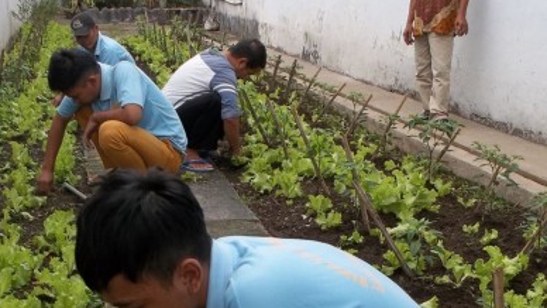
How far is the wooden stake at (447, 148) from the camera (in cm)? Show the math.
Edges: (460, 128), (432, 167)
True size ≈ 33.3 cm
Size in pixels = √((460 - 432)² + (167 - 128)²) = 48 px
Focal length ≈ 780 px
Depth = focal length · true size / size in pixels = 780 · 33.3 / 48 = 541.1 cm
